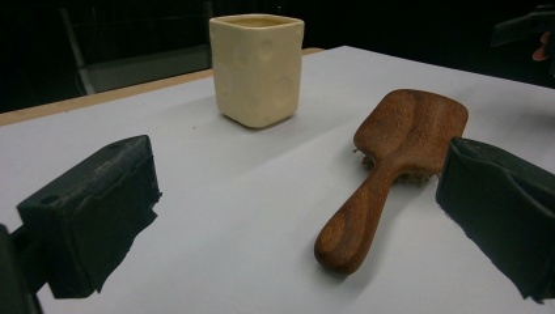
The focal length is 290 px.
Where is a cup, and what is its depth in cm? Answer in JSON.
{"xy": [255, 39], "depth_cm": 26.6}
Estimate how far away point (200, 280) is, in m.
0.17
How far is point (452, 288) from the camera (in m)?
0.17
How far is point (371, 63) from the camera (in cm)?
58.1
